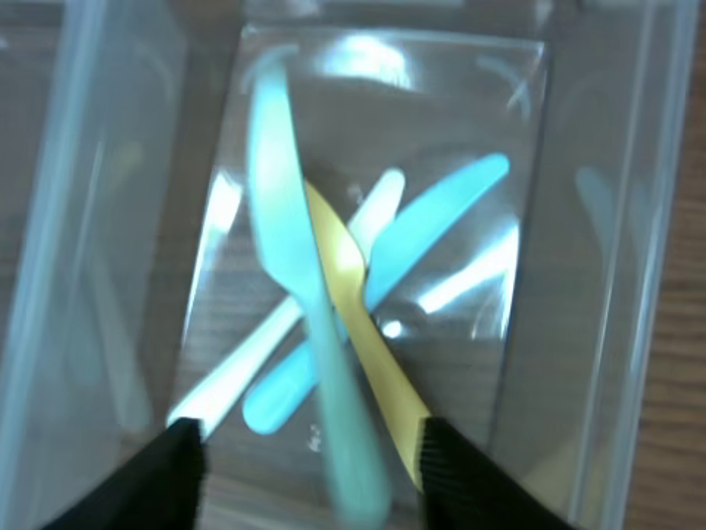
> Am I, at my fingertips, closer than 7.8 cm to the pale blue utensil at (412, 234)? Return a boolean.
False
